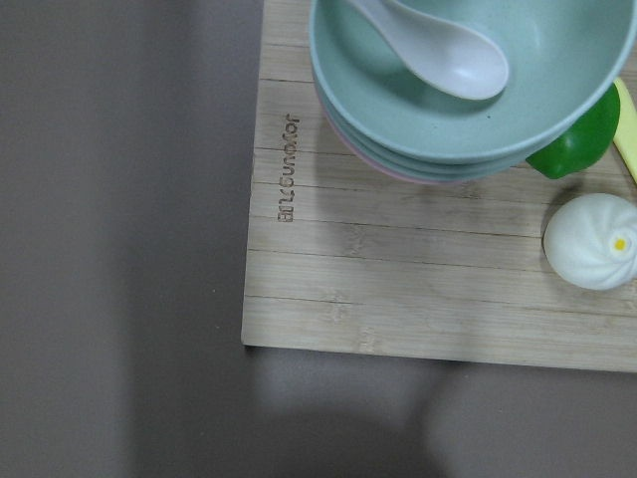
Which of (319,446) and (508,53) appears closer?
(508,53)

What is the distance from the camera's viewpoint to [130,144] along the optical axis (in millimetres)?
317

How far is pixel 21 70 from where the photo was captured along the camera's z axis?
0.316 m

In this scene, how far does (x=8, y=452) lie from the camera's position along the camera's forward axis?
1.065 feet

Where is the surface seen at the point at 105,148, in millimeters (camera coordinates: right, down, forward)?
(-148, -61, 317)

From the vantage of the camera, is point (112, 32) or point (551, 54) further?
point (112, 32)

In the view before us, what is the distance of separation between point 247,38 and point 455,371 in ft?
0.886

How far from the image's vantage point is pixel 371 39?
0.246 metres

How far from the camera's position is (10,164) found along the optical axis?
319mm

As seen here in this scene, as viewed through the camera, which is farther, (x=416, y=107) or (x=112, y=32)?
(x=112, y=32)

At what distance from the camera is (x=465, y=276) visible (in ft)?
1.014

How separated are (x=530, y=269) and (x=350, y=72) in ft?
0.587

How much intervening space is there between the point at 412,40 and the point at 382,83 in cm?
2.6

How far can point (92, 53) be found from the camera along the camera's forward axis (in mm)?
315

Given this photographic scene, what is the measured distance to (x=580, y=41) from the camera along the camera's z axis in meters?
0.214

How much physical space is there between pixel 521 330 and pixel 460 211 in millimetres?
90

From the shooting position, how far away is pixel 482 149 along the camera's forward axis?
0.738 ft

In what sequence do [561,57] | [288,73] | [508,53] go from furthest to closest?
[288,73]
[508,53]
[561,57]

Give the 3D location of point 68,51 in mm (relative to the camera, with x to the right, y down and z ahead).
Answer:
(-173, -128, 316)

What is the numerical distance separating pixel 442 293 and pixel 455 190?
2.73 inches

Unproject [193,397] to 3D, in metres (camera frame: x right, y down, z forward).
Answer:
(-0.088, 0.112, 0.321)

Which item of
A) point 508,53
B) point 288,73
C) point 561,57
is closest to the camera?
point 561,57

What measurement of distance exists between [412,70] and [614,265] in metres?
0.168
